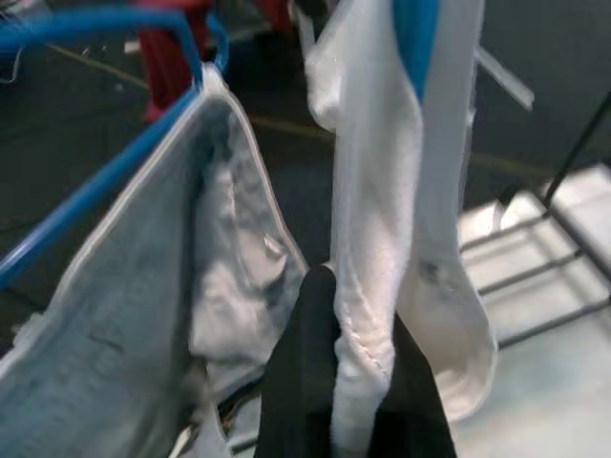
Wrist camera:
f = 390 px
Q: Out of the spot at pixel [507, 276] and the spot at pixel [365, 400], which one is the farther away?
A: the spot at pixel [507, 276]
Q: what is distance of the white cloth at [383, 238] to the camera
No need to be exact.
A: approximately 62 millimeters
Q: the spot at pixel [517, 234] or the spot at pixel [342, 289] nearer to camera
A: the spot at pixel [342, 289]
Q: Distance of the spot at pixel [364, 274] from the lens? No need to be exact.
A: approximately 61 millimeters
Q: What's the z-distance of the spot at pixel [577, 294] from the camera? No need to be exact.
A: approximately 779 millimeters
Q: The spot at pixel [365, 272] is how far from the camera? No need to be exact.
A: approximately 61 millimeters
